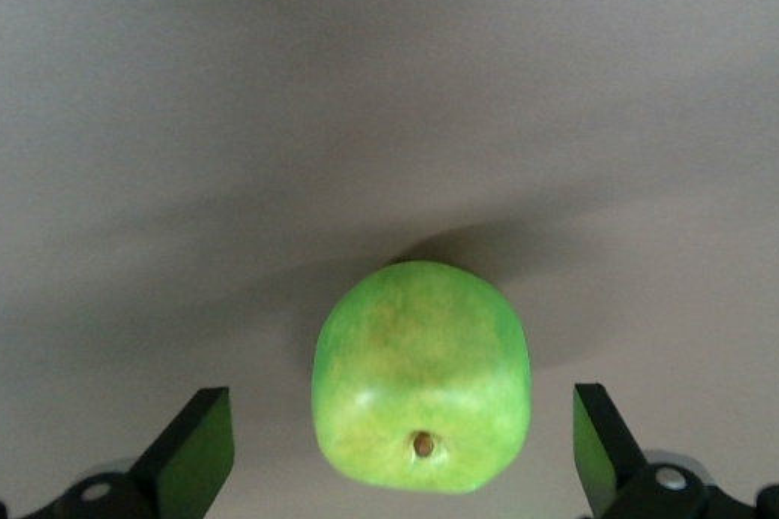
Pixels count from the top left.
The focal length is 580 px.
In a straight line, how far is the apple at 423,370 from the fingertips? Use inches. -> 0.9
